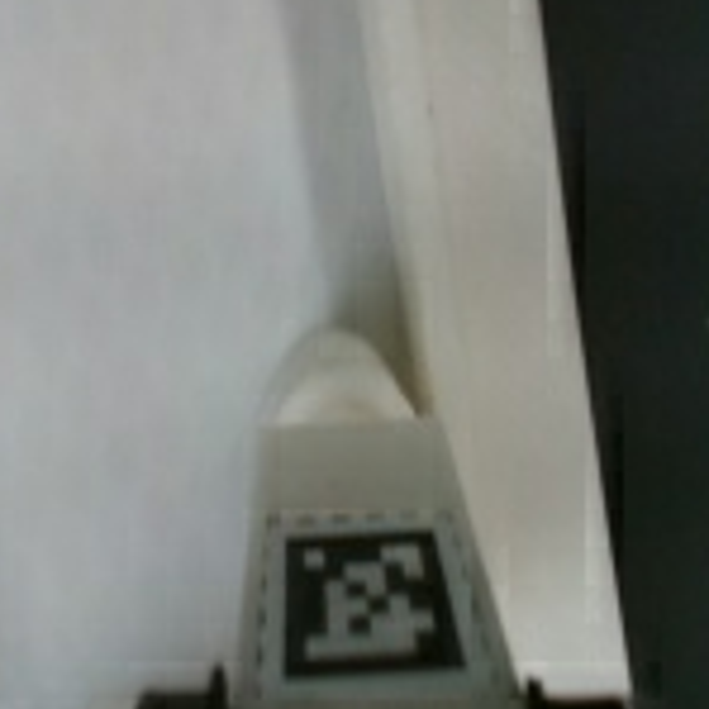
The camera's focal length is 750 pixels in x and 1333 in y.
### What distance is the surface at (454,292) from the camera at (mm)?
133

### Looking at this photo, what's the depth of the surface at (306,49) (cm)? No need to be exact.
15

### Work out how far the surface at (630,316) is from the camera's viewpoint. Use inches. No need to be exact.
7

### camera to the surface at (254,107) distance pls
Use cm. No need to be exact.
15

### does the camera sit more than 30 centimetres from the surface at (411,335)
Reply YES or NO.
NO.

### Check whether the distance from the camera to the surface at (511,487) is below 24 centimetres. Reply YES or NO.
YES.

